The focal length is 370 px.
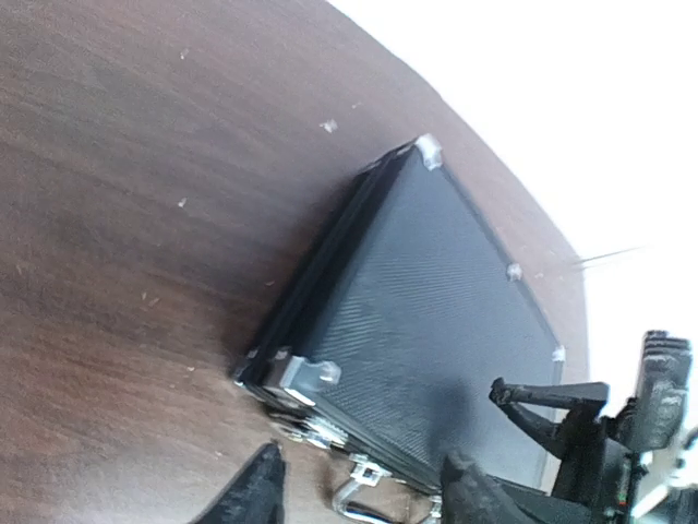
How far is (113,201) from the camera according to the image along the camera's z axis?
16.1 cm

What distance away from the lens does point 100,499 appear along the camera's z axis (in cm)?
12.4

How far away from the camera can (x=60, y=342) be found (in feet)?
0.429

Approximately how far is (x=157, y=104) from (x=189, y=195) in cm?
6.4

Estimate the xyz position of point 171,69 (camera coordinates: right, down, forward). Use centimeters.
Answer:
(-12.2, -13.3, 19.3)

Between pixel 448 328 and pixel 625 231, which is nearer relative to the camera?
pixel 448 328

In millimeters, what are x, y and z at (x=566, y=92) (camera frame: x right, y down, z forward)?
(276, -239, 393)

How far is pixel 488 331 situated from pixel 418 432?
10.8 centimetres

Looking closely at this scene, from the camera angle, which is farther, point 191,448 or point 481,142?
point 481,142

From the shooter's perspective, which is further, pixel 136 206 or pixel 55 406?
pixel 136 206

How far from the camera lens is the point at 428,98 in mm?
406

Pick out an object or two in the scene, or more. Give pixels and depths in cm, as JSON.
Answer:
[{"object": "case", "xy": [436, 306], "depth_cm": 22.4}]

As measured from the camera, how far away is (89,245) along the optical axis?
0.489 ft

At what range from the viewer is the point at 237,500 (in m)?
0.063

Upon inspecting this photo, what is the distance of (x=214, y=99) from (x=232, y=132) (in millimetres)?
27

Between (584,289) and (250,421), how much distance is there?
0.821m

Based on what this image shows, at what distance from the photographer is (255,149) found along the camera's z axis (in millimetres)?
229

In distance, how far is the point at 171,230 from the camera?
18.2cm
